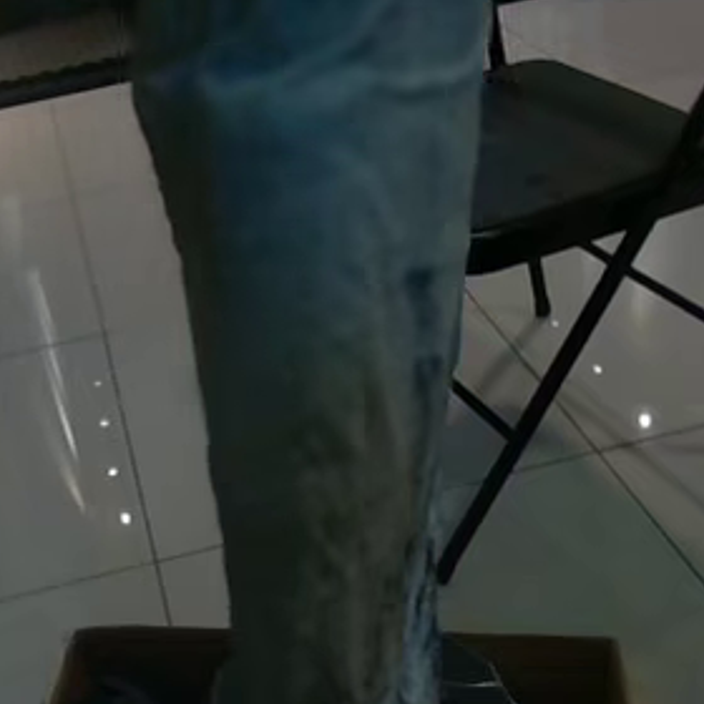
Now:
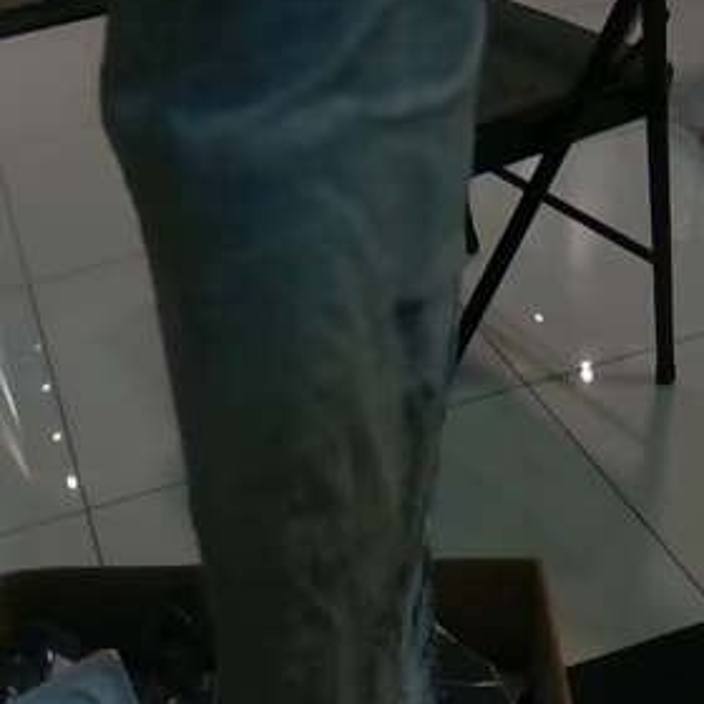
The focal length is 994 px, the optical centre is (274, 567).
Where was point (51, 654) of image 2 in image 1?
out of view
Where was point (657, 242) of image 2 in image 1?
out of view
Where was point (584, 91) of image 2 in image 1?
[672, 170]
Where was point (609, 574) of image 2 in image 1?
[680, 649]
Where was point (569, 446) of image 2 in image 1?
[640, 515]
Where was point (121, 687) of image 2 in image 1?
out of view
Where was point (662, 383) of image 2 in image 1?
out of view
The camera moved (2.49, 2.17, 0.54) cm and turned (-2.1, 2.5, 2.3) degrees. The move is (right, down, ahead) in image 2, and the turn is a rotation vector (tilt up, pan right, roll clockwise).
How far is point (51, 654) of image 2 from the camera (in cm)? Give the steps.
Same point in image 1: out of view, so can't triangulate
Depth ≈ 73.3 cm
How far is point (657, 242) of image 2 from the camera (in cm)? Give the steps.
Same point in image 1: out of view, so can't triangulate
Depth ≈ 98.1 cm
